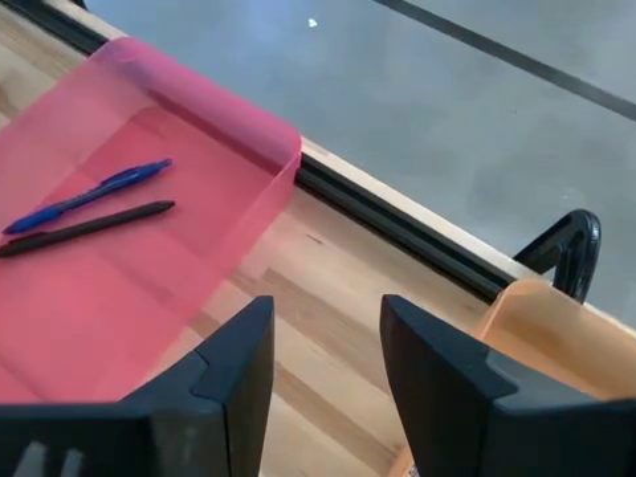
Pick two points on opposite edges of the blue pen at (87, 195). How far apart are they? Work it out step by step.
Real size ≈ 14.0 cm
Edges: (3, 232), (169, 160)
Size in the image = √((169 - 3)² + (232 - 160)²) = 181 px
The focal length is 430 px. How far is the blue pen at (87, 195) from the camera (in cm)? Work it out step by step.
Depth = focal length · real size / size in the image = 430 · 14.0 / 181 = 33.3 cm
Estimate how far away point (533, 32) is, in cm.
163.1
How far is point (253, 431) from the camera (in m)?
0.078
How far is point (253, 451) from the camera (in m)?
0.079
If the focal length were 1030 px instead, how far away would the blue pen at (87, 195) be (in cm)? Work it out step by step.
Depth = focal length · real size / size in the image = 1030 · 14.0 / 181 = 79.7 cm
